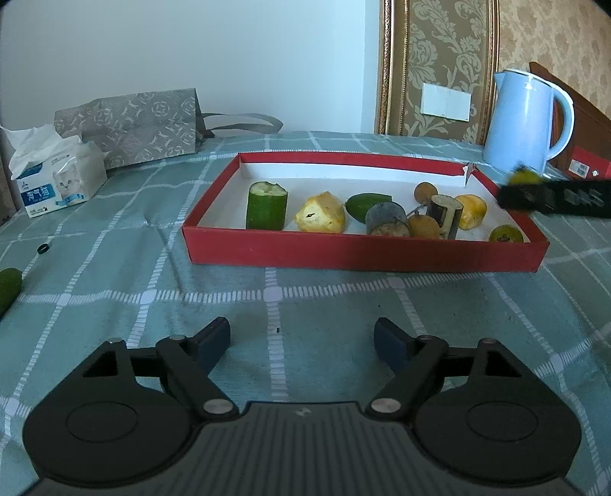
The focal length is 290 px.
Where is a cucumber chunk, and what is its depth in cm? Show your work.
Pixel: (266, 205)
Edge pixels: (247, 204), (286, 208)
Span in the image = √((286 - 247)² + (208 - 204)²) = 39 px
Real span ≈ 3.3 cm
Distance = focal length · real span / span in the image = 290 · 3.3 / 39 = 24.5 cm
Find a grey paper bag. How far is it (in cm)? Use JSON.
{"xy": [129, 127], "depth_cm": 39.2}
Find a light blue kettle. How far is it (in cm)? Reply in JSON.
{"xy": [525, 120], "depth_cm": 40.6}
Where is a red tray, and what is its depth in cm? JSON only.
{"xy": [343, 250], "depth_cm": 19.6}
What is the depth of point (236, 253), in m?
0.203
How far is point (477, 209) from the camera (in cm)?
25.4
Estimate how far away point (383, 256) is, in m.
0.199
